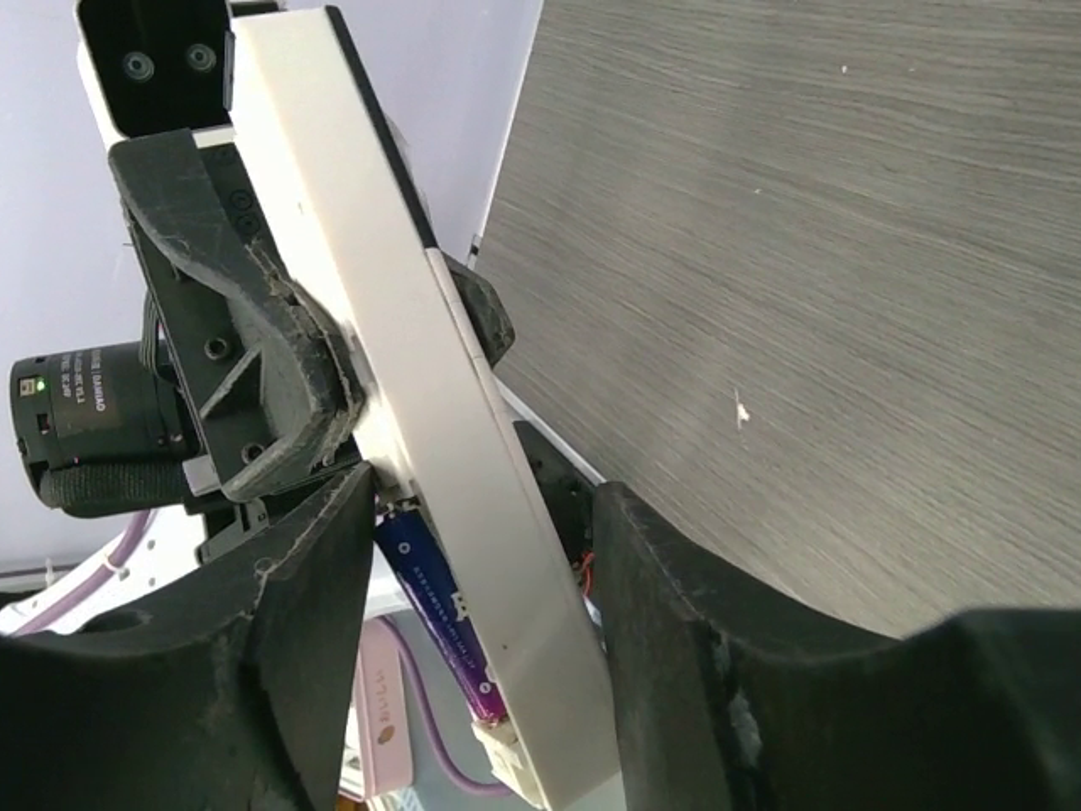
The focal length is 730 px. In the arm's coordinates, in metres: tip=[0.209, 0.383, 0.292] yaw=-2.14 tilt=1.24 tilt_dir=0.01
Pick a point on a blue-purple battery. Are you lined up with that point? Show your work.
Blue-purple battery: pixel (407, 544)
Spot straight below the gripper: (1055, 464)
Offset right in the image ≈ 0.005 m, after correcting for the viewing angle (in raw pixels, the point is left of the landing spot)
Offset up in the image ≈ -0.008 m
Image right, in the arm's axes = (cos(yaw), sin(yaw)) = (cos(-2.14), sin(-2.14)) = (-0.539, -0.842)
Image up, in the arm's axes = (-sin(yaw), cos(yaw)) = (0.842, -0.539)
Move = offset right × image right + offset up × image up = 0.005 × (-0.539, -0.842) + (-0.008) × (0.842, -0.539) = (-0.009, 0.000) m
New position = tip + move = (0.209, 0.383) + (-0.009, 0.000) = (0.200, 0.383) m
Length of the move = √((-0.009)² + 0.000²) = 0.009 m
Lined up (within 0.02 m)? 0.009 < 0.02, so yes
